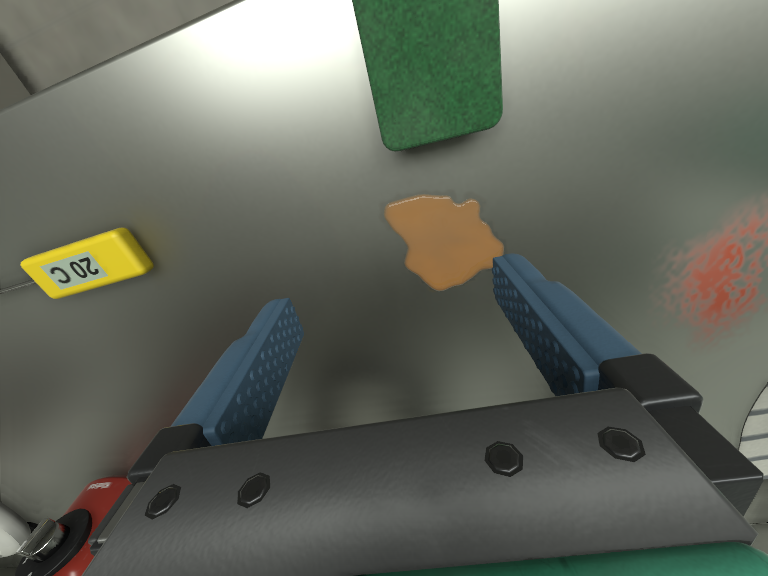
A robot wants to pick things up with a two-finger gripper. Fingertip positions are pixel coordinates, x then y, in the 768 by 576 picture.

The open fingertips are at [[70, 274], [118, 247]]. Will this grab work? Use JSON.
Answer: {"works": false, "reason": "too_narrow"}

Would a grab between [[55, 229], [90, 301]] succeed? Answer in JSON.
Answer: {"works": true}

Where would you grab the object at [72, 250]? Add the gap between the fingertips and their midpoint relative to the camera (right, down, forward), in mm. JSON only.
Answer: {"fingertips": [[66, 227], [118, 291]], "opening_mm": 59, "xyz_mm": [-238, -22, 256]}

